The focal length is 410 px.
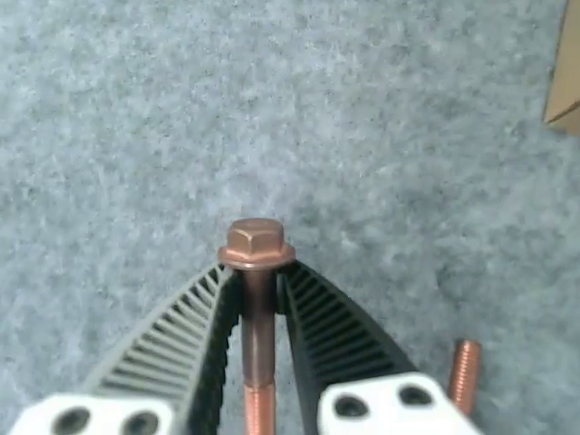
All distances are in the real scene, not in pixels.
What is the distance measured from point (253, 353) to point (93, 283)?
0.079 metres

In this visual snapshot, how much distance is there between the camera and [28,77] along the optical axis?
0.545 ft

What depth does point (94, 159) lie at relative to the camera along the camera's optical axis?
0.162m

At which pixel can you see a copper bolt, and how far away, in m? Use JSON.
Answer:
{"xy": [258, 243], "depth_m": 0.113}

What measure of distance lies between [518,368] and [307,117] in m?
0.121

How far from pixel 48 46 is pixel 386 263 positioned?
16.1cm

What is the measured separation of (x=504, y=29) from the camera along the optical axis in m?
0.162

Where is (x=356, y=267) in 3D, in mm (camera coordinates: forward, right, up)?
(152, 25, -17)

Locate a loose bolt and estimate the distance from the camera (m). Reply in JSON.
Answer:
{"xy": [464, 372], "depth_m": 0.144}

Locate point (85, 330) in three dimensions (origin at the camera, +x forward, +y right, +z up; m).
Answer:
(0.156, -0.078, -0.041)

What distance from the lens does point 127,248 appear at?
159 millimetres

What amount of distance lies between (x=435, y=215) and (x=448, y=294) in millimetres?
30

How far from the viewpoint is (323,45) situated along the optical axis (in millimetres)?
162

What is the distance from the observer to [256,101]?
0.161m

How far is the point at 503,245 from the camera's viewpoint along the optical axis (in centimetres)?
15.3

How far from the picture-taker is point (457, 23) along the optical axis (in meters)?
0.162
